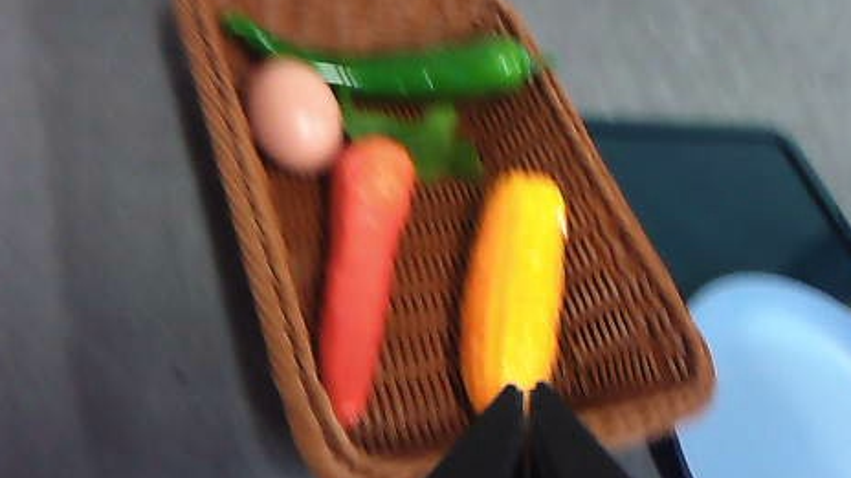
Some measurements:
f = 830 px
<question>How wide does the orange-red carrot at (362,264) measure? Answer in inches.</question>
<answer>~1.2 inches.</answer>
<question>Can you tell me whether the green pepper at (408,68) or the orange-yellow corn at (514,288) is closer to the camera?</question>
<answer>The orange-yellow corn.</answer>
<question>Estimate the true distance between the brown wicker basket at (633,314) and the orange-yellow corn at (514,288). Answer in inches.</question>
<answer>~2.7 inches.</answer>
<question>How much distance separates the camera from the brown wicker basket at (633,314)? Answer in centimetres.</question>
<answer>~41.0 centimetres.</answer>
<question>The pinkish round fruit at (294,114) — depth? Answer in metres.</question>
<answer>~0.393 metres.</answer>
